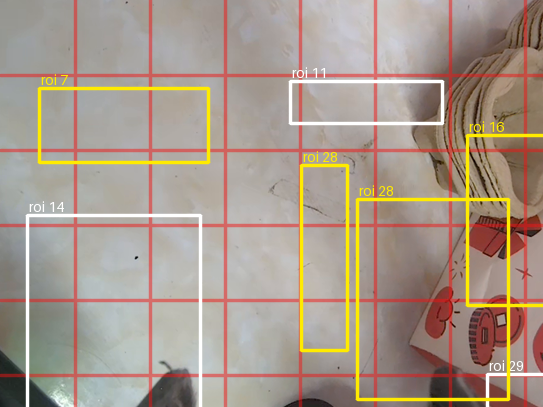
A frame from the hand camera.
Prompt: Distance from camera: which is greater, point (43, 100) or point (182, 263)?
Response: Point (182, 263).

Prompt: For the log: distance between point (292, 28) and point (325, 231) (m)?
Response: Approximately 0.140 meters.

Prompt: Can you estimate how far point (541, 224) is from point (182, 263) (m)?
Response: Approximately 0.262 meters.

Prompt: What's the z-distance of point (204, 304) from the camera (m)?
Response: Approximately 0.273 meters.

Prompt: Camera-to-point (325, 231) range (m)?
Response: Approximately 0.307 meters.

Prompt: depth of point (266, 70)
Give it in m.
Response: Approximately 0.276 meters.

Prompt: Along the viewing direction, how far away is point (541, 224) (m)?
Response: Approximately 0.297 meters.

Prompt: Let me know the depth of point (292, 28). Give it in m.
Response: Approximately 0.282 meters.

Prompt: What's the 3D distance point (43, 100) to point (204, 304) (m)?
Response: Approximately 0.145 meters.

